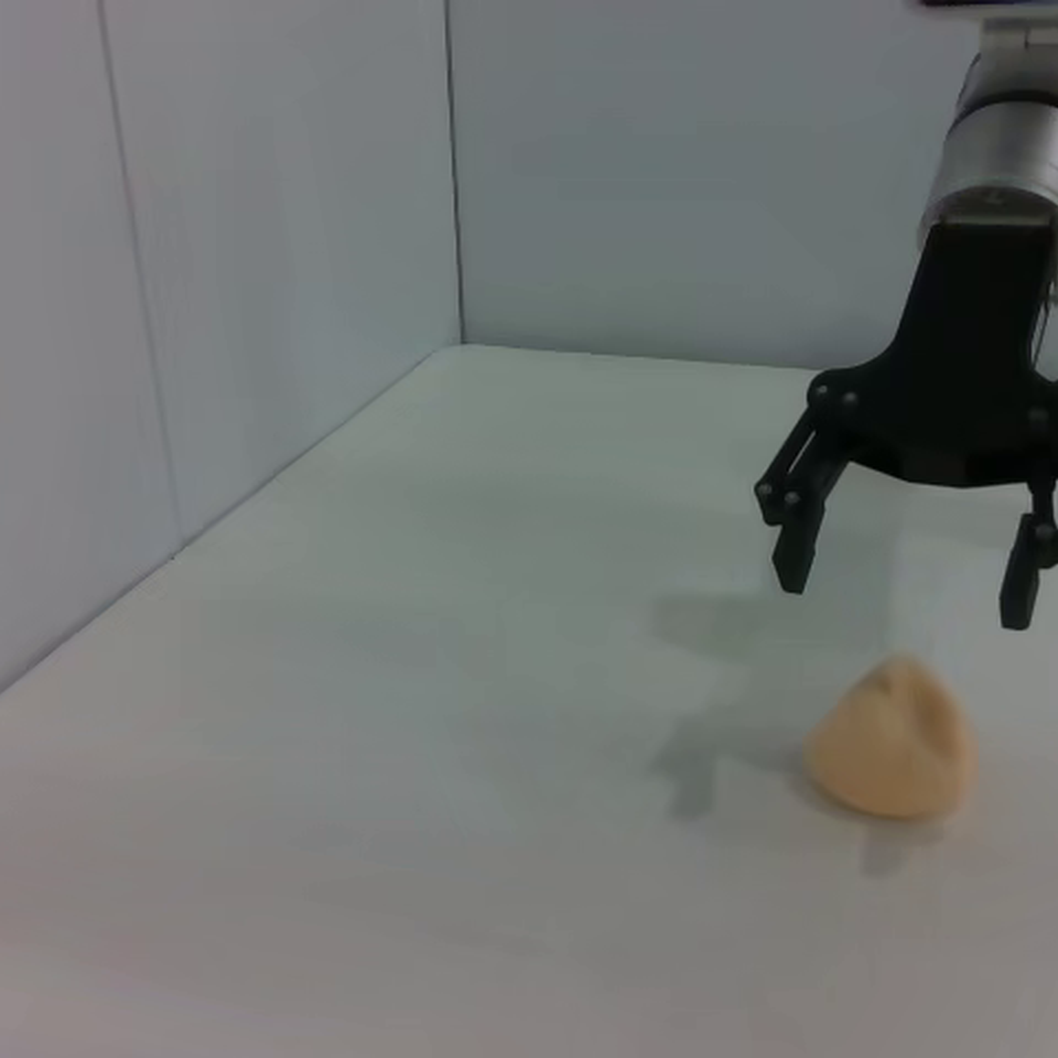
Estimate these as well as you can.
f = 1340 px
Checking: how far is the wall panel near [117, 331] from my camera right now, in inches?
24.1 inches
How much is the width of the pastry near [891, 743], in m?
0.056 metres
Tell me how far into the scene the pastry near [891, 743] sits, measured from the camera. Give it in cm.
47.8 centimetres
